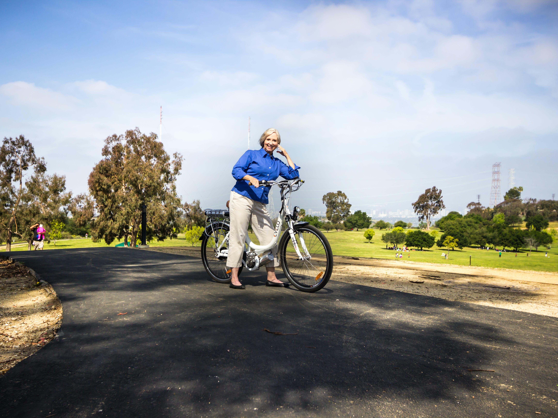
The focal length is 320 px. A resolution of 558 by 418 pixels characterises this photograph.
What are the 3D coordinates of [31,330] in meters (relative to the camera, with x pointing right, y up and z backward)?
(-2.00, -0.98, -2.51)

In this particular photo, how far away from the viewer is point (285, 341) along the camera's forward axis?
2247 millimetres

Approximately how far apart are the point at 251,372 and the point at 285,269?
7.28 ft

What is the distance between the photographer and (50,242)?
6991cm

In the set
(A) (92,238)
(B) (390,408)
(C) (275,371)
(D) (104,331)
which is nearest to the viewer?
(B) (390,408)

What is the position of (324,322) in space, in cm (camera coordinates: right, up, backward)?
(37, -95, -266)

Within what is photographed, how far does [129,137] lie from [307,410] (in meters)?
39.3

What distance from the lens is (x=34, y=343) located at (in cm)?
223

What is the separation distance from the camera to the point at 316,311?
2978 millimetres

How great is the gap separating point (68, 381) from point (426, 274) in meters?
5.87

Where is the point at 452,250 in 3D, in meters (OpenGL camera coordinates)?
(41.93, -10.03, -78.37)

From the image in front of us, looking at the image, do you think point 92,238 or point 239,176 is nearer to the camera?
point 239,176

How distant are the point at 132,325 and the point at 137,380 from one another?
982 millimetres

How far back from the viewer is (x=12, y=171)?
39079mm

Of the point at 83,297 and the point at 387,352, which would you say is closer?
the point at 387,352

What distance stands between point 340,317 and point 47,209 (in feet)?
156

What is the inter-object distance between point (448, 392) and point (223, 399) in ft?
3.71

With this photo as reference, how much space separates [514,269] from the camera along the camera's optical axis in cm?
897

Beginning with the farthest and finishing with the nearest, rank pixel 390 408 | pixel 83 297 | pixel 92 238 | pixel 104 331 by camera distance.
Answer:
pixel 92 238
pixel 83 297
pixel 104 331
pixel 390 408

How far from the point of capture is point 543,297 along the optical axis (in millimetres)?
3931

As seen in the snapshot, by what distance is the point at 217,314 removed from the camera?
9.30ft

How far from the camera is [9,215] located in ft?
123

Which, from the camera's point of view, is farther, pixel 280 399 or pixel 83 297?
pixel 83 297
